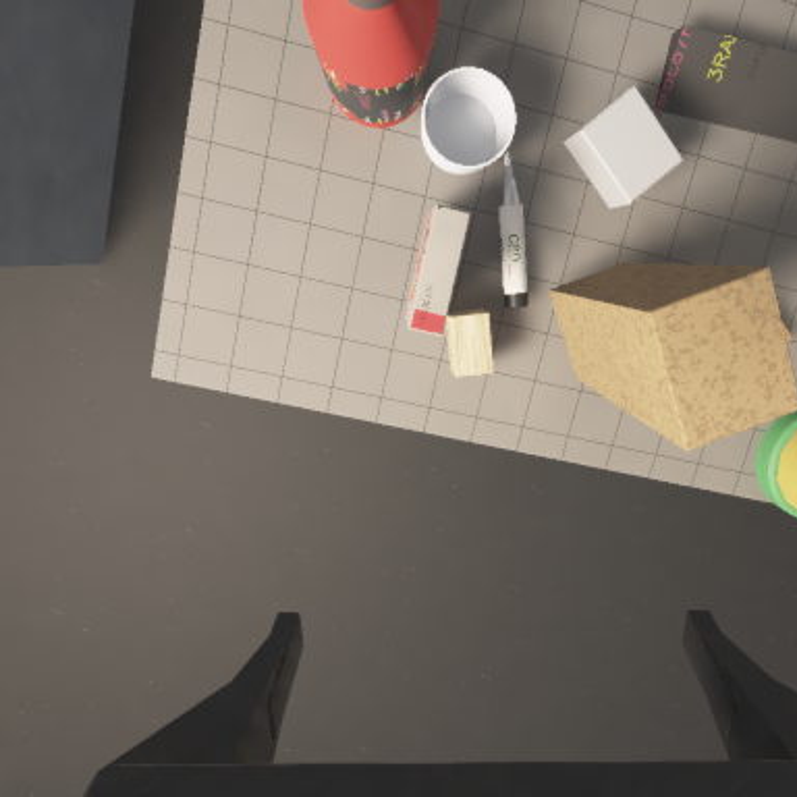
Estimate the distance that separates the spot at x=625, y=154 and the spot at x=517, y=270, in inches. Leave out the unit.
3.8
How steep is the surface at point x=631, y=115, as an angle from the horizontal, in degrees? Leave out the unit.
0
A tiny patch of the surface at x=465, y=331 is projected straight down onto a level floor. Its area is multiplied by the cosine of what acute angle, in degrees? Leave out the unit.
0
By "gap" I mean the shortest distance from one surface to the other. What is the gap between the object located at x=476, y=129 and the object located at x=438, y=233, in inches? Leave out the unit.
1.1
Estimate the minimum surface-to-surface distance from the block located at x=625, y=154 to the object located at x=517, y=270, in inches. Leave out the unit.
1.5
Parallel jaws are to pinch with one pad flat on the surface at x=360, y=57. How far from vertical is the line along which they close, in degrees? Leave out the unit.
61
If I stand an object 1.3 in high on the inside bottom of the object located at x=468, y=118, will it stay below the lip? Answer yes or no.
Yes.
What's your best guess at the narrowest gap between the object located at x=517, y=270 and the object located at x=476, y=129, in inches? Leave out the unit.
0.2
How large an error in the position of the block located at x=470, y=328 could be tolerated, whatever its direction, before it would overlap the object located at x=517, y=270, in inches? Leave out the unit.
0.6
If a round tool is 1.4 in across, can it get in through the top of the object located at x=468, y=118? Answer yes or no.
Yes.
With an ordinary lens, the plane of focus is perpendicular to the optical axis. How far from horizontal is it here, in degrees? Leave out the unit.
13
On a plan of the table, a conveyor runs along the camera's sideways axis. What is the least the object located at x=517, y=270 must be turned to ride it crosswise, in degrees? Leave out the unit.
3
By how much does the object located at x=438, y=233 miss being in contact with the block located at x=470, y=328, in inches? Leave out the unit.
0.3
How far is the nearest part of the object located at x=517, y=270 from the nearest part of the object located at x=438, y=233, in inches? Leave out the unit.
1.1
